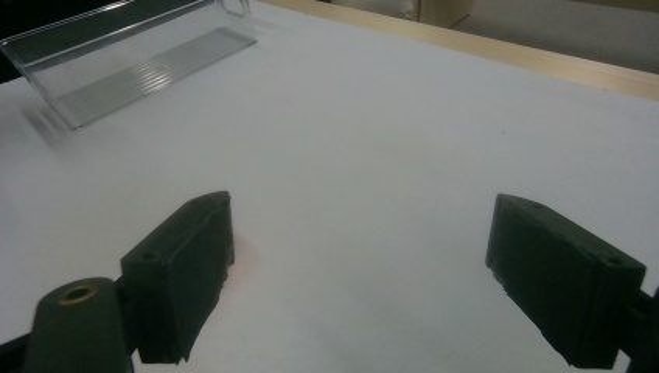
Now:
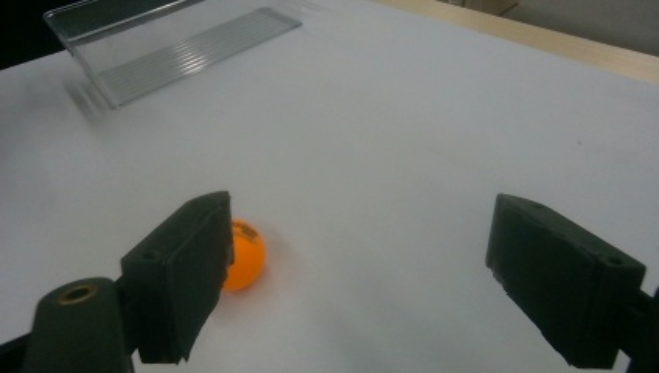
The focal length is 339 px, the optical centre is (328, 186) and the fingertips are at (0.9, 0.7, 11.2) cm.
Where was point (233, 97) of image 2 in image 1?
[193, 112]
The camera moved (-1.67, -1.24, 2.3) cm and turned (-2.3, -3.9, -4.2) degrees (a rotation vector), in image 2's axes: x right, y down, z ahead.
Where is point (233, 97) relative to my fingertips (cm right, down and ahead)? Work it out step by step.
Match in image 1: (193, 112)
Lens distortion: small
Without the rotation = (193, 112) rotated by (2.3, 3.9, 4.2) degrees = (224, 91)
Disparity in x = 224 - 233 = -9 px, too small to triangulate
Depth ≈ 34.0 cm
Right of the camera = (x - centre x) * depth / focal length = (233 - 328) * 34.0 / 339 = -9.5 cm
Down from the camera = (y - centre y) * depth / focal length = (97 - 186) * 34.0 / 339 = -8.9 cm
From the fingertips = (right, down, depth) - fingertips = (-9.5, -8.9, 34.0) - (0.9, 0.7, 11.2) = (-10.4, -9.6, 22.8) cm
Would the fingertips close on that exact spot? no
